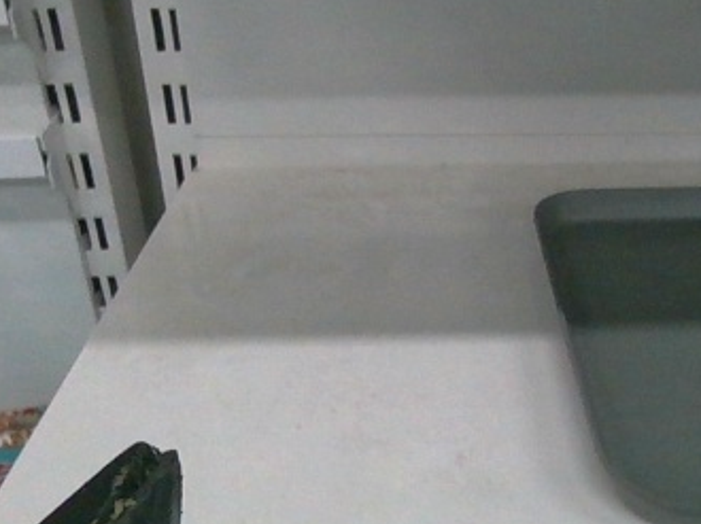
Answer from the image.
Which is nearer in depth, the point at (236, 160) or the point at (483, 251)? The point at (483, 251).
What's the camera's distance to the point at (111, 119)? 23.6 inches.
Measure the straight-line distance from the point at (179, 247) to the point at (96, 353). 4.2 inches.
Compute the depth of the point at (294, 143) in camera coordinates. 23.1 inches.
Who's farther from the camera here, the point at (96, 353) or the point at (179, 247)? The point at (179, 247).
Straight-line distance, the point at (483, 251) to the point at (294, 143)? 6.8 inches.
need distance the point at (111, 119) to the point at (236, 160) 3.5 inches.
